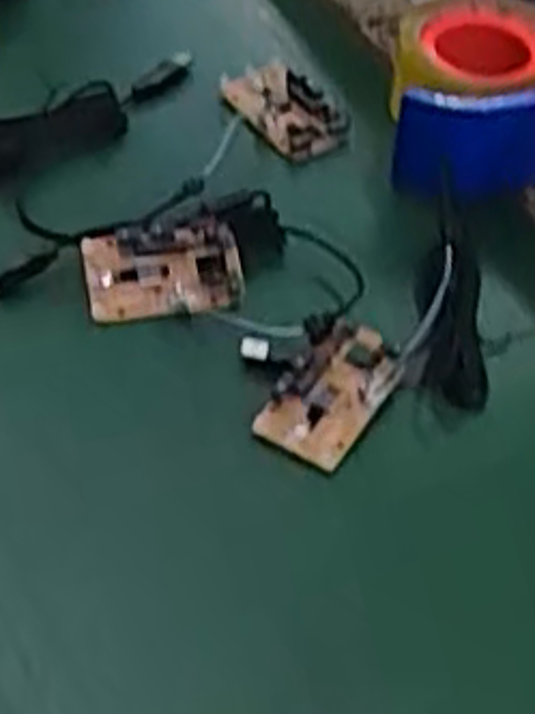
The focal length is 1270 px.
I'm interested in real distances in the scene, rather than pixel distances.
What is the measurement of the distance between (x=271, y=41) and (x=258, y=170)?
129 millimetres

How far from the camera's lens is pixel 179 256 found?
2.208 feet

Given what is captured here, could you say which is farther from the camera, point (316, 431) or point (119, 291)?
point (119, 291)

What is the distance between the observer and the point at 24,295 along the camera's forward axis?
2.192ft

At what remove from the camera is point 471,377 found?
627 millimetres

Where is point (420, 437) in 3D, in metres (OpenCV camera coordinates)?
(0.074, 0.039, 0.610)

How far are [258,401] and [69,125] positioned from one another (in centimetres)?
24.1

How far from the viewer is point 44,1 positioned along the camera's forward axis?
898 mm

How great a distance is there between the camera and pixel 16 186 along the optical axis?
71.7 centimetres

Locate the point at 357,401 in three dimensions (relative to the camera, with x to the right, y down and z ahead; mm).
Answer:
(43, 22, 606)

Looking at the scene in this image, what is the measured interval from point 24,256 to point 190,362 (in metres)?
0.112

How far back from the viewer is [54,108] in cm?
76.0

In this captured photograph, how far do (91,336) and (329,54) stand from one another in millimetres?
477

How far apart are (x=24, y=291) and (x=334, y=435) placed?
0.619ft

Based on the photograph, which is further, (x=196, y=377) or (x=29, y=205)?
(x=29, y=205)

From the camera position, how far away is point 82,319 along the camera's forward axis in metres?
0.653

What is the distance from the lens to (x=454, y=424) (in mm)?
617

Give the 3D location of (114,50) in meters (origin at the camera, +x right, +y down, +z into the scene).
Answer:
(-0.101, -0.202, 0.862)

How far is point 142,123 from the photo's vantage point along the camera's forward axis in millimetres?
788

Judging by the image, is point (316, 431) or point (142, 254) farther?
point (142, 254)
